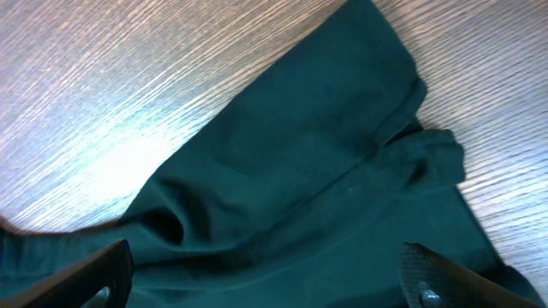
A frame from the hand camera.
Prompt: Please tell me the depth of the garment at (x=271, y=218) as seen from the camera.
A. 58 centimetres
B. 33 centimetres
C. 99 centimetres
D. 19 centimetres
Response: D. 19 centimetres

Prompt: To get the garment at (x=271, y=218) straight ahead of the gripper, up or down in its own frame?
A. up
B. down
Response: B. down

